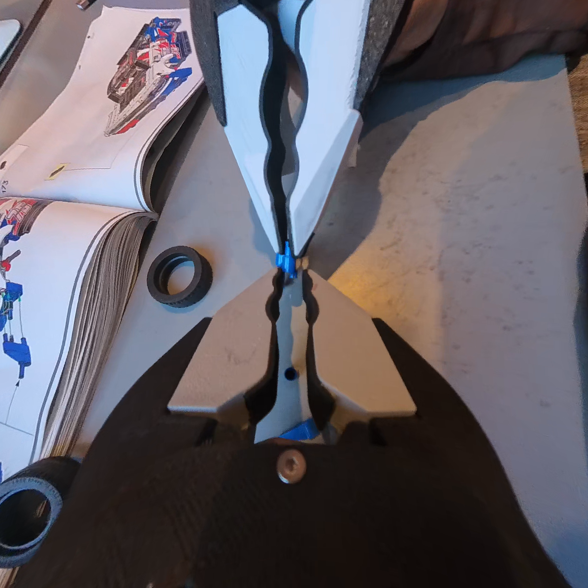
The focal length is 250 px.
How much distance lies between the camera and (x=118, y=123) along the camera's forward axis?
227 millimetres

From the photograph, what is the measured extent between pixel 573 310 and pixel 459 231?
0.224 ft

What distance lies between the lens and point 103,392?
0.552 ft

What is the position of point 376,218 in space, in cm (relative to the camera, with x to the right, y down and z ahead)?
(5.5, -5.1, 16.5)

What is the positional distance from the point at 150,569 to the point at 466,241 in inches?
7.28

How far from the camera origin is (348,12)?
0.086 m

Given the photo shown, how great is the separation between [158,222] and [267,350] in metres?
0.176

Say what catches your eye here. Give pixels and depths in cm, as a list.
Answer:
- small blue Lego pin (285, 259): 13.2 cm
- open instruction booklet (79, 143): 22.9 cm
- grey table (445, 254): 15.0 cm

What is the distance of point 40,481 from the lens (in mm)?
130

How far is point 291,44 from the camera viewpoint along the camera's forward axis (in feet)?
0.379

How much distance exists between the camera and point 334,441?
0.439 feet

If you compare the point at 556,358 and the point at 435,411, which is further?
the point at 556,358

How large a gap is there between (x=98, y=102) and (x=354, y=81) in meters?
0.301

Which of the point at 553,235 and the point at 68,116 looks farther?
the point at 68,116

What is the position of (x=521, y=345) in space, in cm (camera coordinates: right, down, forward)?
(12.0, 2.7, 13.0)

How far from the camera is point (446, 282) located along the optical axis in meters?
0.146

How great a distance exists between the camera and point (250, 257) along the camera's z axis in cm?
17.6

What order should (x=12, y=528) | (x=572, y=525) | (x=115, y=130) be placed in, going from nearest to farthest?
1. (x=572, y=525)
2. (x=12, y=528)
3. (x=115, y=130)
